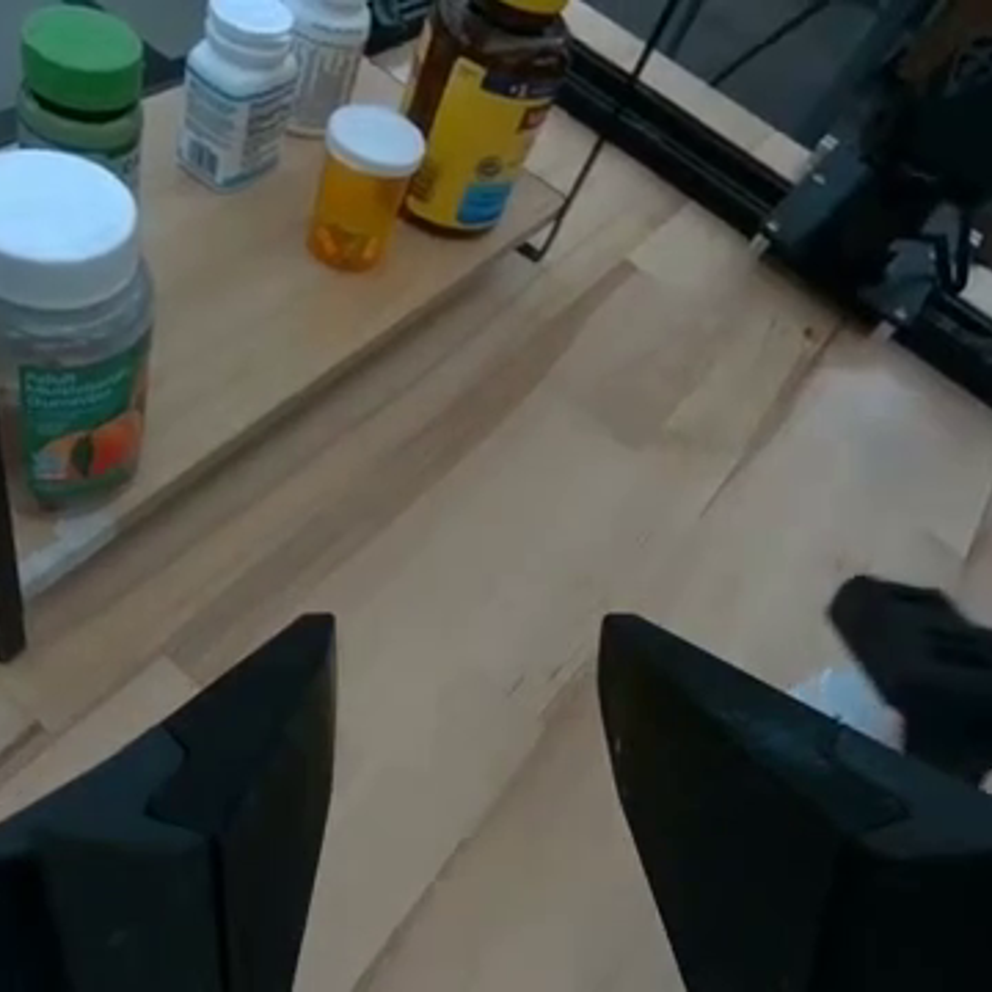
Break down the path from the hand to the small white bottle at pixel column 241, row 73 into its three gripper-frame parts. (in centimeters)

8.4 cm left, 10.3 cm up, 35.8 cm forward.

